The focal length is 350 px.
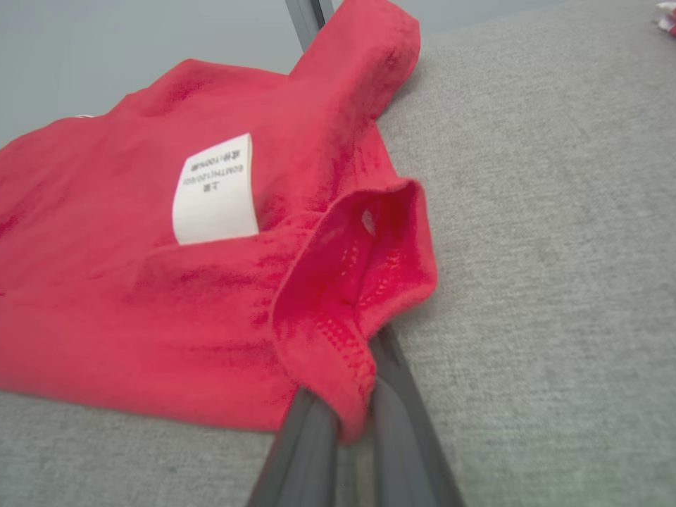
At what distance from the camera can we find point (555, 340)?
3.25 inches

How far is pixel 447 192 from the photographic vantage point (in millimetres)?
128

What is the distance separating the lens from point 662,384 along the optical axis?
0.070 metres

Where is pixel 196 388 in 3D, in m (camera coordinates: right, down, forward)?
(-0.041, 0.039, 0.098)

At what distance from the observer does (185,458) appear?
0.092 m

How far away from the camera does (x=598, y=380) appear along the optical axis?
7.4cm

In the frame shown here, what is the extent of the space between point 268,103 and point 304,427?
0.641ft

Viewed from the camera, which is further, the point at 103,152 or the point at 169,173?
the point at 103,152

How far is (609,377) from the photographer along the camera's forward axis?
0.074 meters

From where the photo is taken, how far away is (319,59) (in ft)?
0.717

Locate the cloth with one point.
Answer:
[351,395]

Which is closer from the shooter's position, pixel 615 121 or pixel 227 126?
pixel 615 121

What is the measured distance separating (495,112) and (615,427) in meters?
0.134

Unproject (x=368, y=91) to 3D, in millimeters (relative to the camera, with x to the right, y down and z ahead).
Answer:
(15, -79, 175)

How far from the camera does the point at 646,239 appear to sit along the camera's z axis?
9.3cm

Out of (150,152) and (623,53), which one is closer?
(623,53)

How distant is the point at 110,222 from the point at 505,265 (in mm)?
191

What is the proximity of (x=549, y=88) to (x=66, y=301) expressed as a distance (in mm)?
230
